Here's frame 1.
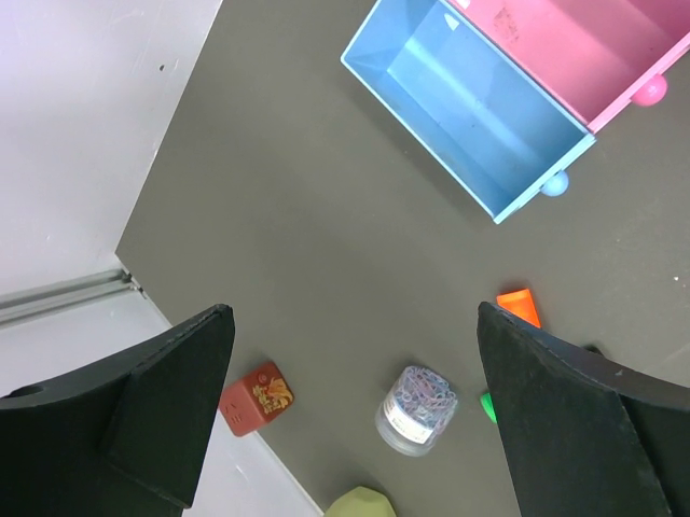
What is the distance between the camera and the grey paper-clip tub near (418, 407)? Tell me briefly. Around 36.2 cm.
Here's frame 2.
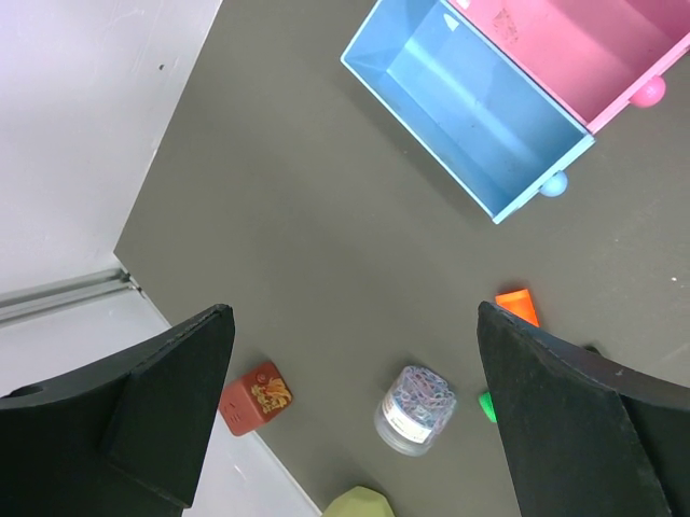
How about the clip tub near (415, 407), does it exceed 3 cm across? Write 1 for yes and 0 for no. 1
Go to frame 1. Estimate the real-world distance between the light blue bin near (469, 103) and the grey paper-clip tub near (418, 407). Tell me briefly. 25.8 cm or so.
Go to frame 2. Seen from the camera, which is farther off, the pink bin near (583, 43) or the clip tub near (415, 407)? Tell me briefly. It would be the clip tub.
